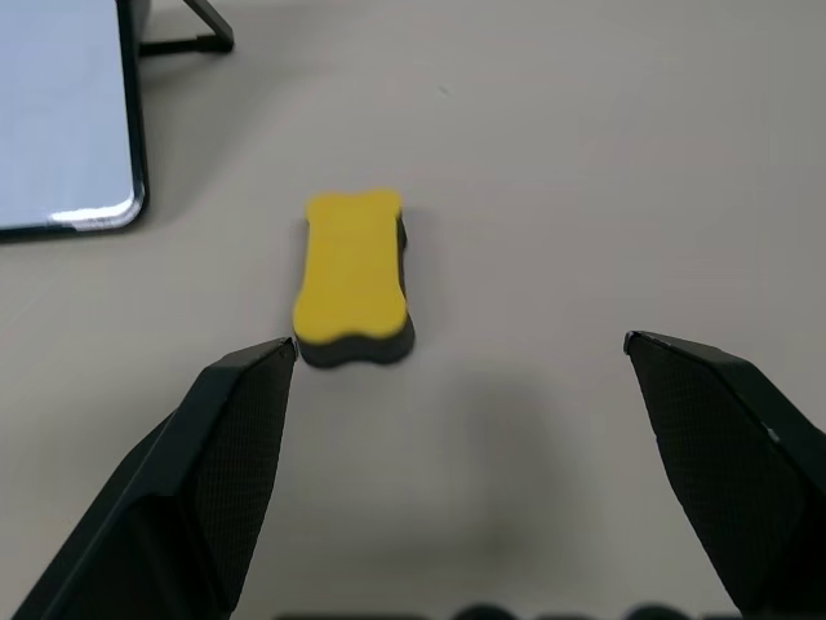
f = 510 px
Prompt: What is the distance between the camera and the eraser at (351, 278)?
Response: Somewhere near 17.1 centimetres.

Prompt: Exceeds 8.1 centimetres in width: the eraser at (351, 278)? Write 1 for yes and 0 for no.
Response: 0

